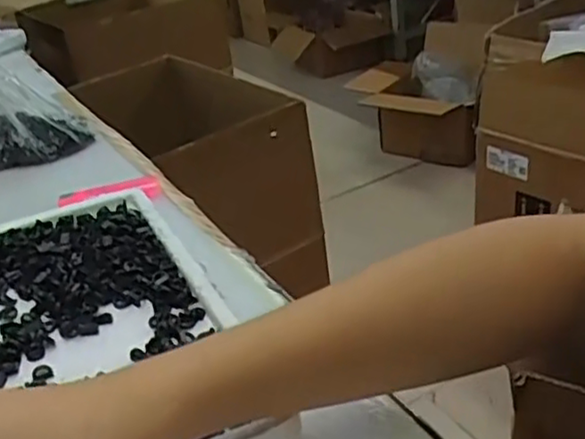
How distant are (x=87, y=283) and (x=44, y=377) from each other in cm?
7.7

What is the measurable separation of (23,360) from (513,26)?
3.600ft

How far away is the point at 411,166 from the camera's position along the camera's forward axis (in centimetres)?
202.0

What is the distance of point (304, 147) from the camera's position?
93.4cm

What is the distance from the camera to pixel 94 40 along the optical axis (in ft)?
5.324

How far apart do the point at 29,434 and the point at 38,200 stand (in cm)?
36.5

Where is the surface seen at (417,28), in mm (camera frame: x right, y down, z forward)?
(477, -730, 2628)

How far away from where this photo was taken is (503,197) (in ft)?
4.467

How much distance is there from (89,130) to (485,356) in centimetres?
48.0

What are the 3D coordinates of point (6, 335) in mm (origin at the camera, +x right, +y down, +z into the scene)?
(-152, 62, 357)

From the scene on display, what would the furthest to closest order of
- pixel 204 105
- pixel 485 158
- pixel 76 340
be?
pixel 485 158 > pixel 204 105 > pixel 76 340

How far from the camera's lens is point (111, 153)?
2.108ft

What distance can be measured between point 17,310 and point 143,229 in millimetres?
99

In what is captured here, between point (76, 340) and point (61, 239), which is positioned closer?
point (76, 340)

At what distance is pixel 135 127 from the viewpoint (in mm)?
1230

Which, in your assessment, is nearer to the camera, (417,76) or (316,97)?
(417,76)

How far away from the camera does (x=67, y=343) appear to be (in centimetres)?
35.9

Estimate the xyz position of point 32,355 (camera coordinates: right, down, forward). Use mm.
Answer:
(-136, 71, 351)

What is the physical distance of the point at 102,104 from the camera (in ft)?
4.047

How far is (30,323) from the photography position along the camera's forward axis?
1.211 ft

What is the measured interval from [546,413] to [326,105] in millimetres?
1843

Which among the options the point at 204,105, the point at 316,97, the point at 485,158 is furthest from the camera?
the point at 316,97

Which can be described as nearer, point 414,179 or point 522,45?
point 522,45
